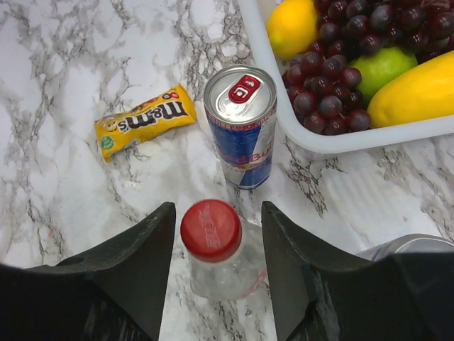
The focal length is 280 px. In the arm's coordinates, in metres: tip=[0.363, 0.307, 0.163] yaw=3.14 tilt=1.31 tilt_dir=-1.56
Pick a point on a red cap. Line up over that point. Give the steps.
Red cap: pixel (210, 224)
Where the gripper would land: (217, 208)
Gap right in the image ≈ -0.002 m
Gap up in the image ≈ -0.011 m
Image right, in the arm's axes = (cos(yaw), sin(yaw)) = (cos(3.14), sin(3.14)) = (-1.000, 0.002)
Image up, in the arm's axes = (-sin(yaw), cos(yaw)) = (-0.002, -1.000)
Move = gap right · image right + gap up · image up = -0.002 · (-1.000, 0.002) + (-0.011) · (-0.002, -1.000) = (0.002, 0.011) m
Goal = tip + move = (0.363, 0.307) + (0.002, 0.011) = (0.365, 0.318) m
Distance to move = √(0.002² + 0.011²) = 0.011 m
Lined up to begin with (within 0.02 m)? 0.011 < 0.02, so yes
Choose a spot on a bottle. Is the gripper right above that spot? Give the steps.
Bottle: pixel (224, 245)
Where the gripper would land: (217, 208)
Gap right in the image ≈ 0.005 m
Gap up in the image ≈ -0.022 m
Image right, in the arm's axes = (cos(yaw), sin(yaw)) = (cos(3.14), sin(3.14)) = (-1.000, 0.002)
Image up, in the arm's axes = (-sin(yaw), cos(yaw)) = (-0.002, -1.000)
Move = gap right · image right + gap up · image up = 0.005 · (-1.000, 0.002) + (-0.022) · (-0.002, -1.000) = (-0.005, 0.022) m
Goal = tip + move = (0.363, 0.307) + (-0.005, 0.022) = (0.358, 0.329) m
Distance to move = √((-0.005)² + 0.022²) = 0.023 m
Lined up (within 0.02 m)? 0.023 ≥ 0.02, so no
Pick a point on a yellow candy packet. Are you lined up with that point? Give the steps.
Yellow candy packet: pixel (122, 131)
Where the gripper would land: (217, 208)
Gap right in the image ≈ -0.122 m
Gap up in the image ≈ 0.133 m
Image right, in the arm's axes = (cos(yaw), sin(yaw)) = (cos(3.14), sin(3.14)) = (-1.000, 0.002)
Image up, in the arm's axes = (-sin(yaw), cos(yaw)) = (-0.002, -1.000)
Move = gap right · image right + gap up · image up = -0.122 · (-1.000, 0.002) + 0.133 · (-0.002, -1.000) = (0.122, -0.133) m
Goal = tip + move = (0.363, 0.307) + (0.122, -0.133) = (0.485, 0.174) m
Distance to move = √(0.122² + (-0.133)²) = 0.180 m
Lined up (within 0.02 m)? 0.180 ≥ 0.02, so no
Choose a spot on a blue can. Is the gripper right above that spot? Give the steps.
Blue can: pixel (240, 102)
Where the gripper would land: (217, 208)
Gap right in the image ≈ 0.014 m
Gap up in the image ≈ 0.078 m
Image right, in the arm's axes = (cos(yaw), sin(yaw)) = (cos(3.14), sin(3.14)) = (-1.000, 0.002)
Image up, in the arm's axes = (-sin(yaw), cos(yaw)) = (-0.002, -1.000)
Move = gap right · image right + gap up · image up = 0.014 · (-1.000, 0.002) + 0.078 · (-0.002, -1.000) = (-0.014, -0.078) m
Goal = tip + move = (0.363, 0.307) + (-0.014, -0.078) = (0.349, 0.229) m
Distance to move = √((-0.014)² + (-0.078)²) = 0.079 m
Lined up (within 0.02 m)? 0.079 ≥ 0.02, so no
